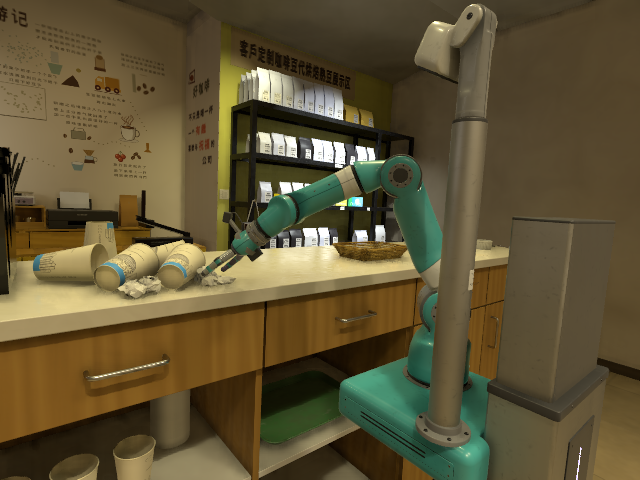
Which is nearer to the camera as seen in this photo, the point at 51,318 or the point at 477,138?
the point at 477,138

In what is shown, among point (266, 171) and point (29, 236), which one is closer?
point (29, 236)

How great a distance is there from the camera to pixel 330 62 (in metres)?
3.833

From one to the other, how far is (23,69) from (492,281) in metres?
3.693

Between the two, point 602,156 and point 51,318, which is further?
point 602,156

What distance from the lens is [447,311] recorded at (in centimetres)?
58.7

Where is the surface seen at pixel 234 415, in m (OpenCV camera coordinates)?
(-0.243, 0.498, 1.054)

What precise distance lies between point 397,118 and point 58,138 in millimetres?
3439

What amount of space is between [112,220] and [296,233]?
157.5 centimetres

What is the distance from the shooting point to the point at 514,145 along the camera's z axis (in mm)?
3408

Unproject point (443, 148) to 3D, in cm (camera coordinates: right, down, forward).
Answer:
(132.1, -97.9, 397.0)

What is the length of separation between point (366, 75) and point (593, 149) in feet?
7.696

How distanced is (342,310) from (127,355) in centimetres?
57.6

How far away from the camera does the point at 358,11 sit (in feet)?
10.127

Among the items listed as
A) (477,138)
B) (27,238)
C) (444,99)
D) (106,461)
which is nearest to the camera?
(477,138)

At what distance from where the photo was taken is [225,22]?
3085 mm

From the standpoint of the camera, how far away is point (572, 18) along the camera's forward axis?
3030 millimetres

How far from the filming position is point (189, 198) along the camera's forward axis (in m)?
3.736

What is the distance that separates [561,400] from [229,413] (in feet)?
2.806

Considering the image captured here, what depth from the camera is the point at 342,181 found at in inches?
31.22

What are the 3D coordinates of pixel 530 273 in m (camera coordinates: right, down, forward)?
(0.320, 0.051, 0.564)

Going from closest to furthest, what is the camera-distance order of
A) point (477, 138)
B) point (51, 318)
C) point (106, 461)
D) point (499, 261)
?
1. point (477, 138)
2. point (51, 318)
3. point (106, 461)
4. point (499, 261)

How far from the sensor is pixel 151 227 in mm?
3372
